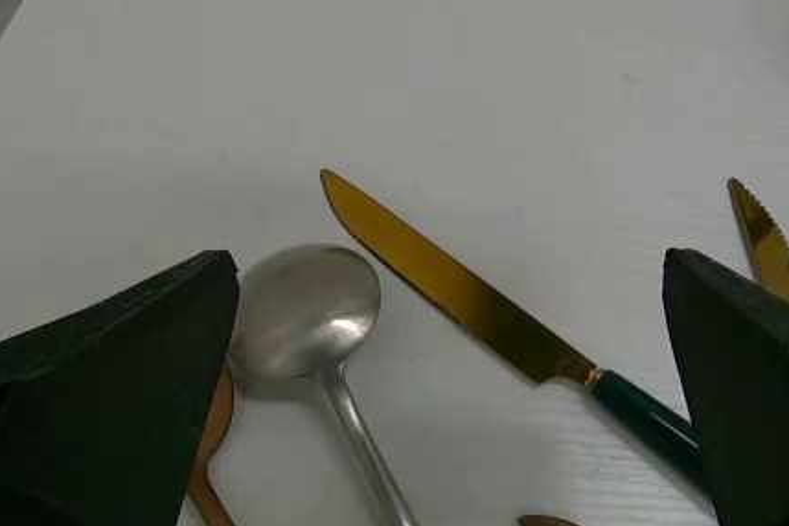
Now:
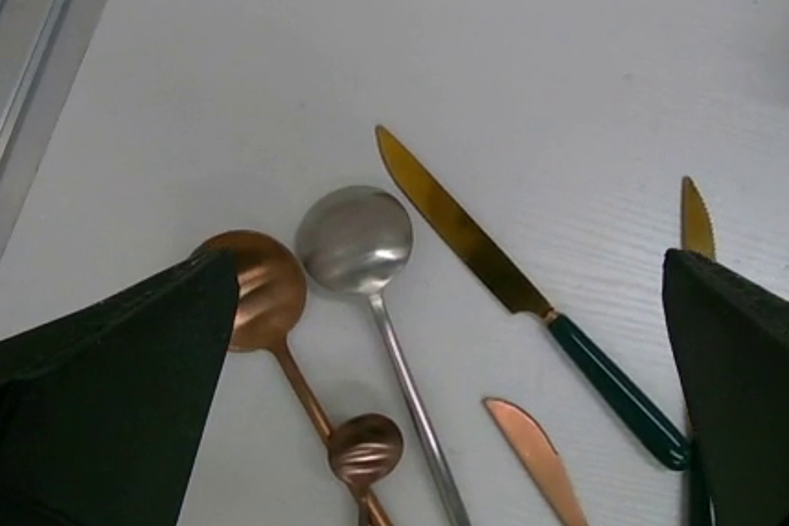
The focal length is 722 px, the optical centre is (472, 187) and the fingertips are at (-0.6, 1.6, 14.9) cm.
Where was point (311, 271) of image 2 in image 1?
[242, 362]
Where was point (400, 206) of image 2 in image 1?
[361, 261]
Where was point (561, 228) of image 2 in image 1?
[585, 262]
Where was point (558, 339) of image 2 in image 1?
[613, 412]
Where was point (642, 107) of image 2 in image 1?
[654, 110]
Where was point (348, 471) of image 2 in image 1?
out of view
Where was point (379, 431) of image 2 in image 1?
out of view
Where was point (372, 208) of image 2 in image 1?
[321, 268]
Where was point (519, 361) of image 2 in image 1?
[561, 454]
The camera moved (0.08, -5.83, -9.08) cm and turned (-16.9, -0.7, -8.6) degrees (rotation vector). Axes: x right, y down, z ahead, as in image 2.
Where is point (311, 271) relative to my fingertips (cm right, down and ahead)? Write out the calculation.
In image 1: (242, 362)
Lens distortion: small
Corrected for the turn = (242, 362) rotated by (16.9, 0.7, 8.6) degrees = (249, 112)
Shift in y = 112 - 271 = -159 px
Pixels from centre = 112 - 187 = -75 px
Depth = (focal length * move down - pixels from centre * move ahead) / shift = (722 * (-5.83) - (-75) * (-9.08)) / (-159) = (-4209.26 - 681) / (-159) = -4890.26 / (-159) = 30.8 cm
Right of the camera = (x - centre x) * depth / focal length = (311 - 472) * 30.8 / 722 = -6.9 cm
Down from the camera = (y - centre y) * depth / focal length = (271 - 187) * 30.8 / 722 = 3.6 cm
Offset = (right, down, depth) - fingertips = (-6.9, 3.6, 30.8) - (-0.6, 1.6, 14.9) = (-6.3, 2.0, 15.9) cm
Would the fingertips close on that exact spot? no
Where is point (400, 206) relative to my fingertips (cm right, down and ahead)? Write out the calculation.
In image 1: (361, 261)
Lens distortion: small
Corrected for the turn = (361, 261) rotated by (16.9, 0.7, 8.6) degrees = (375, 30)
Shift in y = 30 - 206 = -176 px
Pixels from centre = 30 - 187 = -157 px
Depth = (focal length * move down - pixels from centre * move ahead) / shift = (722 * (-5.83) - (-157) * (-9.08)) / (-176) = (-4209.26 - 1425.56) / (-176) = -5634.82 / (-176) = 32.0 cm
Right of the camera = (x - centre x) * depth / focal length = (400 - 472) * 32.0 / 722 = -3.2 cm
Down from the camera = (y - centre y) * depth / focal length = (206 - 187) * 32.0 / 722 = 0.8 cm
Offset = (right, down, depth) - fingertips = (-3.2, 0.8, 32.0) - (-0.6, 1.6, 14.9) = (-2.6, -0.8, 17.1) cm
Would the fingertips close on that exact spot? no
